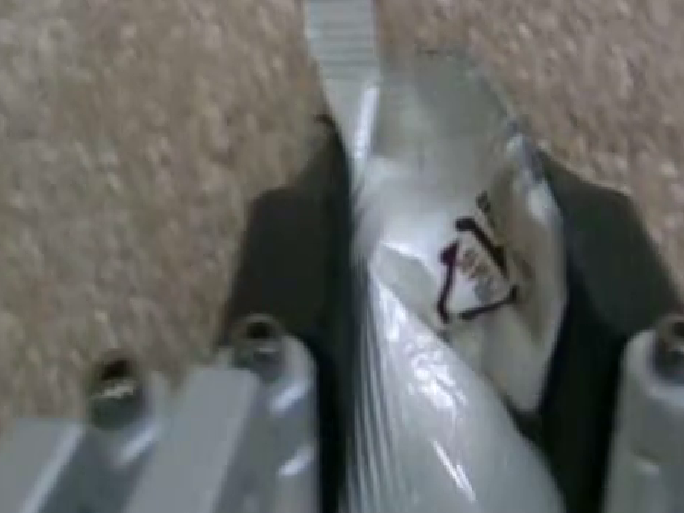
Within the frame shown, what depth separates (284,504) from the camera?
0.081 metres

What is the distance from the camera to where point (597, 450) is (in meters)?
0.087

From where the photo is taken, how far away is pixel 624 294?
8.3 cm

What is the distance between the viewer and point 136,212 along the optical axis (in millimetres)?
108

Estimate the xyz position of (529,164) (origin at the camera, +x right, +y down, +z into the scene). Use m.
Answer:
(0.028, -0.010, 0.102)

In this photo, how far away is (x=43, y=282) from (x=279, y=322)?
44 millimetres

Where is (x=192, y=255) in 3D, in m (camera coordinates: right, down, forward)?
(-0.022, 0.000, 0.107)

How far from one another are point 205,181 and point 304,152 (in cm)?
1.5

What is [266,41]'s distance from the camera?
11.2 cm

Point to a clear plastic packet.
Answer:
(440, 300)

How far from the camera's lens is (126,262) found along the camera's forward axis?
10.7 centimetres

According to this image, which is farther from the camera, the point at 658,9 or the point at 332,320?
the point at 658,9

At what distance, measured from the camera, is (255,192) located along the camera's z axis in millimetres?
109

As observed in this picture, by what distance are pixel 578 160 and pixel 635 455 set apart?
0.043 metres

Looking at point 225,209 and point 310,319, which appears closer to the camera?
point 310,319

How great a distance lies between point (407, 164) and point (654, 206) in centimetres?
3.9

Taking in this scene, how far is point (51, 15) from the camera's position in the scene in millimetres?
112

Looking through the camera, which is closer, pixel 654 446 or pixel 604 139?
pixel 654 446
